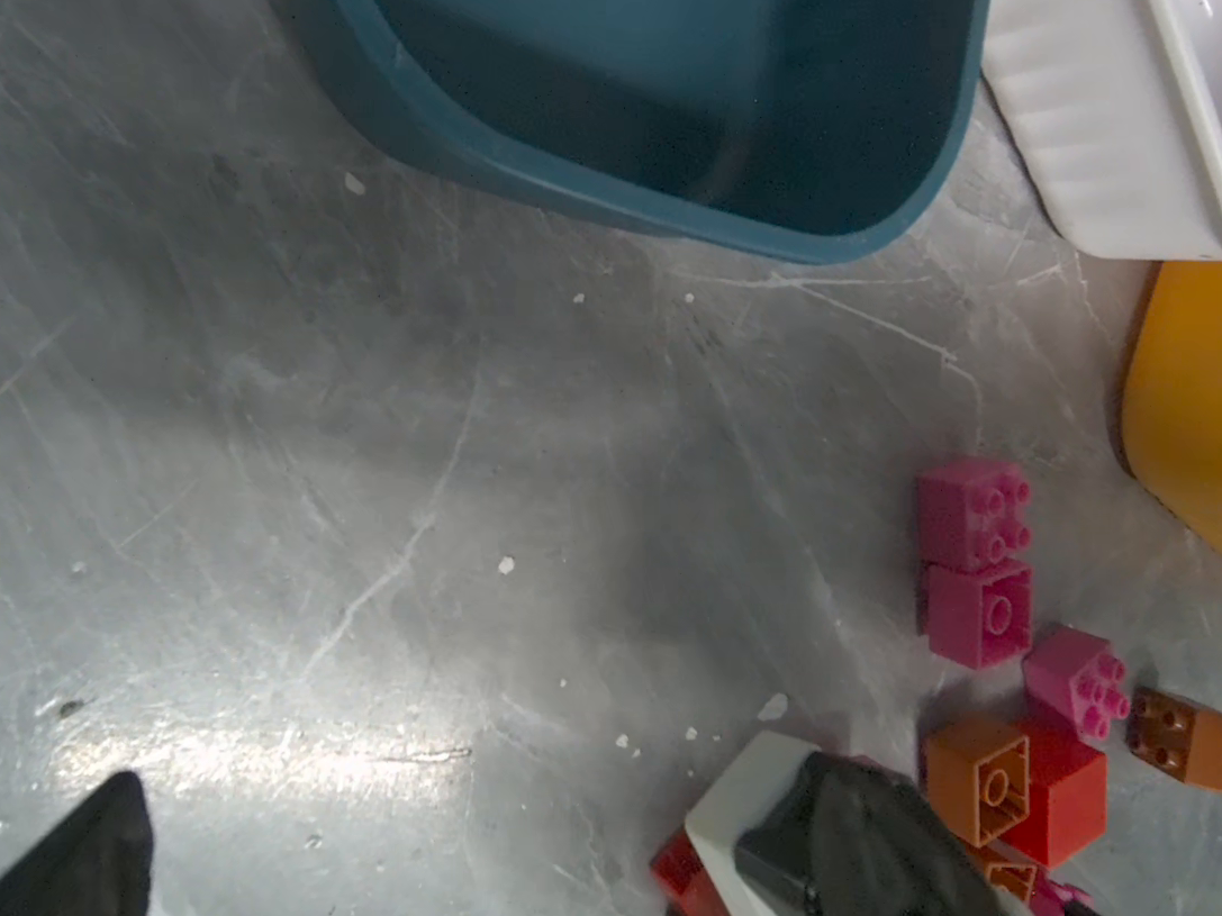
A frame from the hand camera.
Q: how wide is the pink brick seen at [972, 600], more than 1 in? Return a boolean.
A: true
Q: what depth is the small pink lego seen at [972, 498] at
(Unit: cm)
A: 26.9 cm
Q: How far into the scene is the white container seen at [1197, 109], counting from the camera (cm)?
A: 22.5 cm
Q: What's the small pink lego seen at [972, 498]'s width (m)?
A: 0.036 m
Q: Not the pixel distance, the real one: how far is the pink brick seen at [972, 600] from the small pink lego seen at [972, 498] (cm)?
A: 3.4 cm
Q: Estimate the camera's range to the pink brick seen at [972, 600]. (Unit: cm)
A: 26.7 cm
